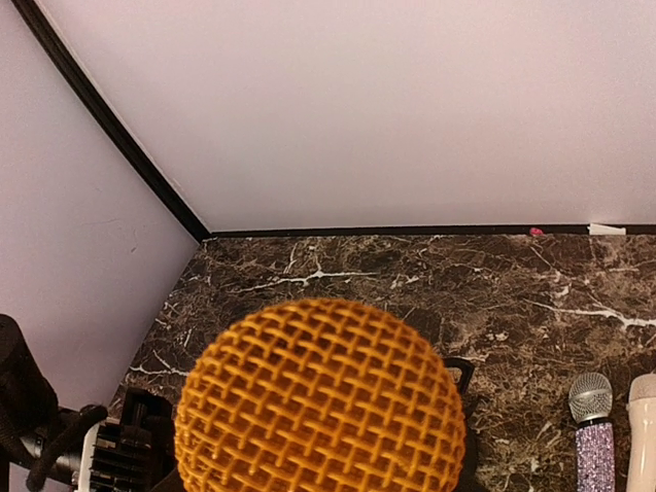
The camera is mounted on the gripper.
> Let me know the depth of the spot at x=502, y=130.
0.403 m.
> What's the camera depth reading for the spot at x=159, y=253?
0.752 m.
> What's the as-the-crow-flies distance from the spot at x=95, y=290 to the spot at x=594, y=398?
0.818 m.
